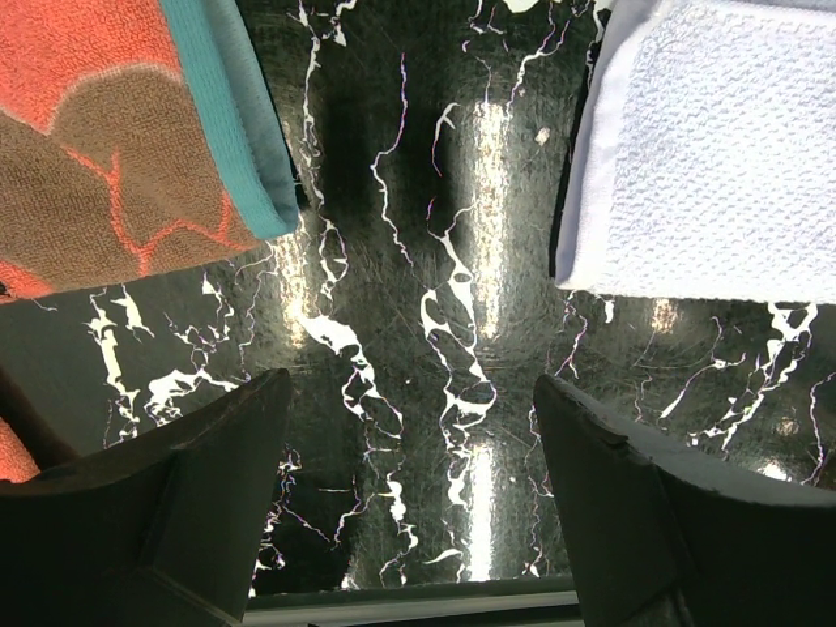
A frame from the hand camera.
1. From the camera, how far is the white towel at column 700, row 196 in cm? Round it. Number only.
20
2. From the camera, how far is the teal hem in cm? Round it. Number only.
17
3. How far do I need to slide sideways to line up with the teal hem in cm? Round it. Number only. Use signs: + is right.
-6
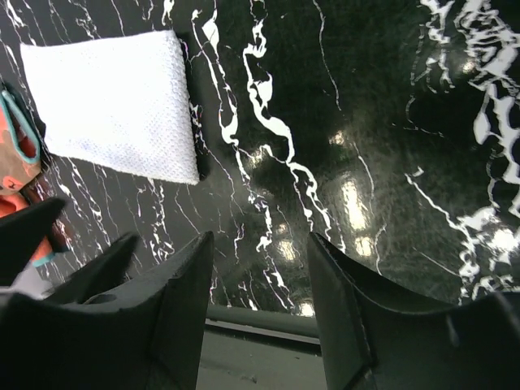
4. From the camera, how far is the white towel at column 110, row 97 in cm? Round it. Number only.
31
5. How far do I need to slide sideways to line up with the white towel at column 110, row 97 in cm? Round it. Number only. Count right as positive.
-14
